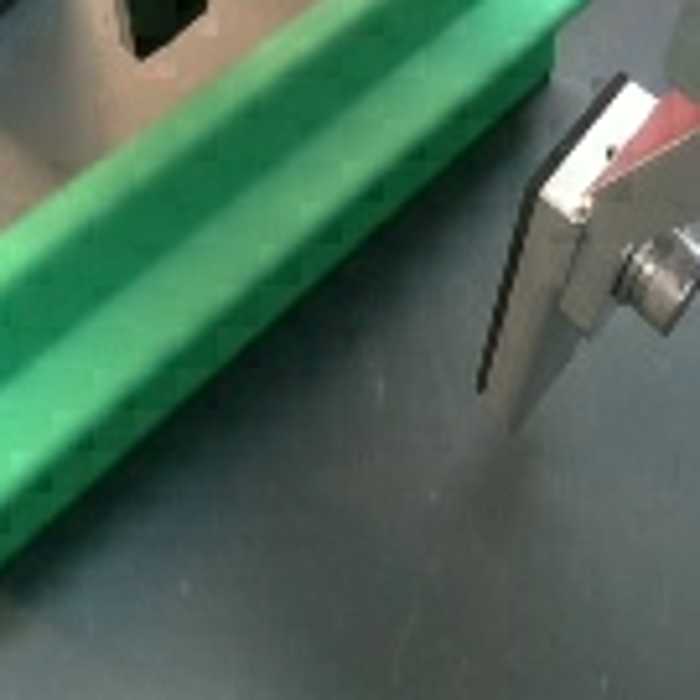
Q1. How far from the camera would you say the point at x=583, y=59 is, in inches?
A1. 7.5 in

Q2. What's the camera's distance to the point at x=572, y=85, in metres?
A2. 0.186 m

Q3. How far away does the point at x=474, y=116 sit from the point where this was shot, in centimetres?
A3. 16.0 cm

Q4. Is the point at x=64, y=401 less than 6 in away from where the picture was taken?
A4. yes

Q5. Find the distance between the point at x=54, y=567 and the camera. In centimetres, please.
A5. 12.9 cm

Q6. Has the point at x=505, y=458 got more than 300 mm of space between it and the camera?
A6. no

